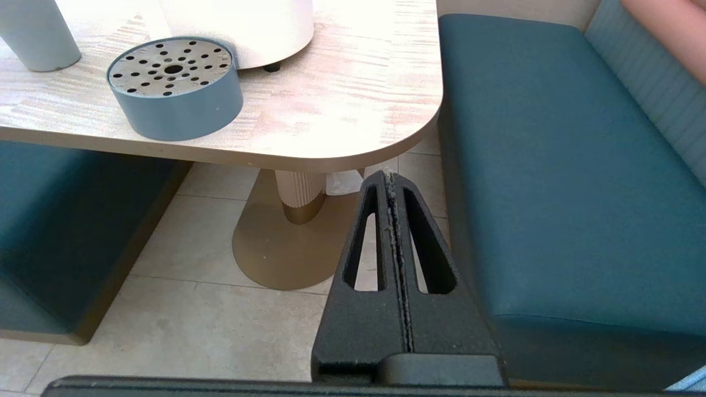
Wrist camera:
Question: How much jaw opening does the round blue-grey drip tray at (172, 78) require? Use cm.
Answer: About 11cm

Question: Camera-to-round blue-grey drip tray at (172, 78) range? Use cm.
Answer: About 34cm

